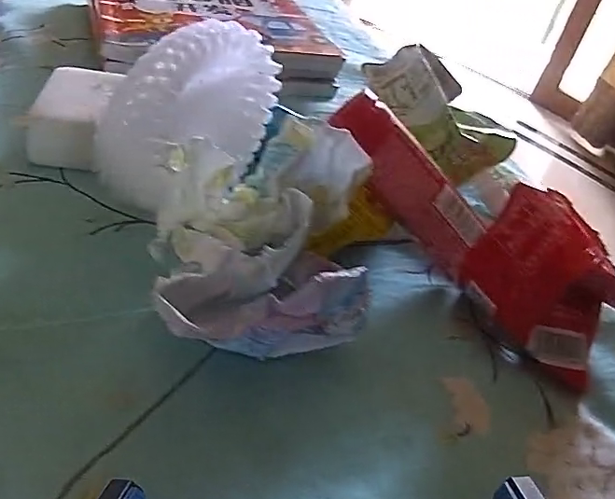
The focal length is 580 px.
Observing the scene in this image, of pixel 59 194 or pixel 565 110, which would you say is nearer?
pixel 59 194

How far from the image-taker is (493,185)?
329 mm

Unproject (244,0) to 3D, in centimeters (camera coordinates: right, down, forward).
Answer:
(-5.0, -20.3, 43.7)

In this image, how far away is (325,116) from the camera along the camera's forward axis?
1.218 ft

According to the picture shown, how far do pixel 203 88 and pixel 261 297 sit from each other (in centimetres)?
9.4

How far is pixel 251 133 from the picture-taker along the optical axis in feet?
0.72

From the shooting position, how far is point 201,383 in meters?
0.19

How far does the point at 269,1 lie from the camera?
1.463 feet

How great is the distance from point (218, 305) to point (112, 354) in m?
0.05

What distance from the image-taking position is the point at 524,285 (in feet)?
0.73

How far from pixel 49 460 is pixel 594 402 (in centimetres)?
22.2

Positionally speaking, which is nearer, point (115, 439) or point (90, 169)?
point (115, 439)

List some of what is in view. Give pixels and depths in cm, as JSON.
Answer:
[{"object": "book", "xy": [210, 5], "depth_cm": 41.1}, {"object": "red snack bag", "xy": [537, 268], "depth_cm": 22.1}]

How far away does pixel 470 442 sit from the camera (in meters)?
0.20

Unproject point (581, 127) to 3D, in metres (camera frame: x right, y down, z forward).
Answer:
(1.044, -0.502, 2.037)

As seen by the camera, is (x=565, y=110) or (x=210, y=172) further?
(x=565, y=110)

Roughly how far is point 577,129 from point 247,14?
199.8cm

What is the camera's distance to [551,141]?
1.96 meters
